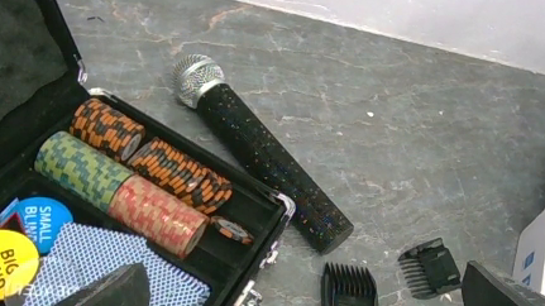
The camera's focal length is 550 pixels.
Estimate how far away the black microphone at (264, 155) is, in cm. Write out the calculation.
Physical size ≈ 22.7 cm
Opposite edges: (180, 62), (342, 241)
Size in pixels = √((342 - 180)² + (241 - 62)²) = 241 px
Depth = focal length · physical size / size in pixels = 550 · 22.7 / 241 = 51.8 cm
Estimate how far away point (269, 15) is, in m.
0.661
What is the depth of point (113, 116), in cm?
44.7
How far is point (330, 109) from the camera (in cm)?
60.2
